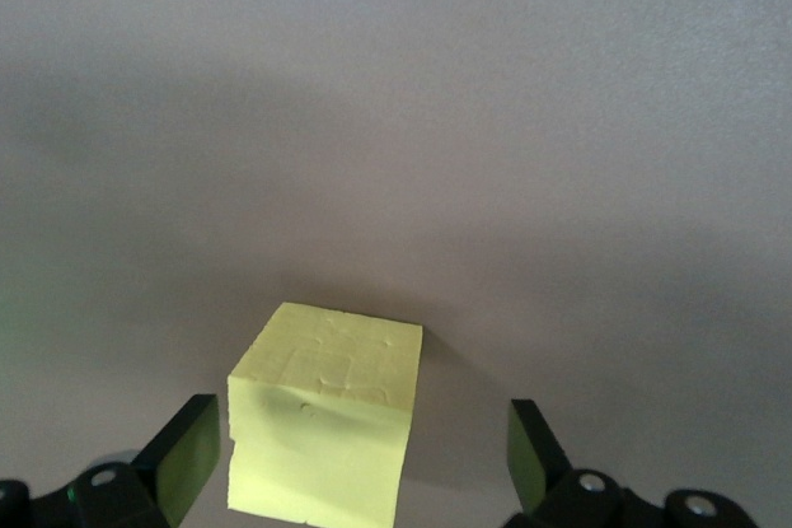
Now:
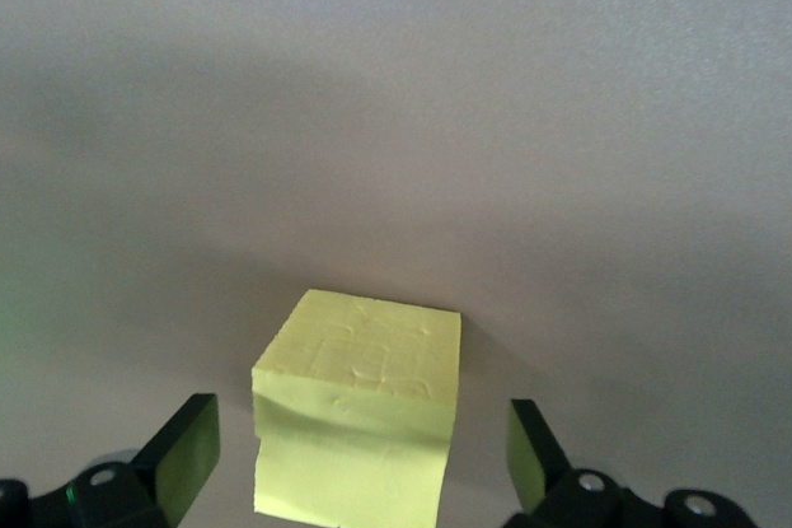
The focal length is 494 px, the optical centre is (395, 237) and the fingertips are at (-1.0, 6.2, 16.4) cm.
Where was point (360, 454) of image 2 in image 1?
[325, 456]
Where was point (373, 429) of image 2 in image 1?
[337, 432]
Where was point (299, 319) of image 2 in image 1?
[273, 331]
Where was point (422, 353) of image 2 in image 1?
[384, 362]
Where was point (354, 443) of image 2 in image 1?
[319, 445]
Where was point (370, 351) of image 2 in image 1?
[337, 361]
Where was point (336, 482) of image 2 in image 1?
[303, 481]
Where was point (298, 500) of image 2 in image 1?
[268, 498]
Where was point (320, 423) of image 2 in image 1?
[290, 426]
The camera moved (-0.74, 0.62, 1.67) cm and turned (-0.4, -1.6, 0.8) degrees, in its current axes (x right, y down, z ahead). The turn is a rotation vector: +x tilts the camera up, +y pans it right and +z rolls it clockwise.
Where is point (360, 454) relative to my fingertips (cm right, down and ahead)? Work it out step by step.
In image 1: (325, 456)
Lens distortion: small
Without the rotation = (325, 456) rotated by (0.4, 1.6, -0.8) degrees = (342, 452)
Shift in x = 342 - 360 = -18 px
Pixels from centre = 342 - 395 = -53 px
Depth = (focal length * move right - pixels from centre * move ahead) / shift = (494 * (-0.74) - (-53) * 1.67) / (-18) = (-365.56 - (-88.51)) / (-18) = -277.05 / (-18) = 15.4 cm
Right of the camera = (x - centre x) * depth / focal length = (360 - 395) * 15.4 / 494 = -1.1 cm
Down from the camera = (y - centre y) * depth / focal length = (454 - 237) * 15.4 / 494 = 6.8 cm
Offset = (right, down, depth) - fingertips = (-1.1, 6.8, 15.4) - (-1.0, 6.2, 16.4) = (-0.1, 0.6, -1.0) cm
Is that point where the fingertips would close? yes
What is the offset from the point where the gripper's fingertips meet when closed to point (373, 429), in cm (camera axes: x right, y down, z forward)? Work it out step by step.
In image 1: (337, 432)
Lens distortion: small
Without the rotation = (337, 432) rotated by (0.4, 1.6, -0.8) degrees = (354, 428)
Shift in x = 354 - 373 = -19 px
Pixels from centre = 354 - 395 = -41 px
Depth = (focal length * move right - pixels from centre * move ahead) / shift = (494 * (-0.74) - (-41) * 1.67) / (-19) = (-365.56 - (-68.47)) / (-19) = -297.09 / (-19) = 15.6 cm
Right of the camera = (x - centre x) * depth / focal length = (373 - 395) * 15.6 / 494 = -0.7 cm
Down from the camera = (y - centre y) * depth / focal length = (429 - 237) * 15.6 / 494 = 6.1 cm
Offset = (right, down, depth) - fingertips = (-0.7, 6.1, 15.6) - (-1.0, 6.2, 16.4) = (0.3, -0.1, -0.8) cm
Is that point where the fingertips would close? yes
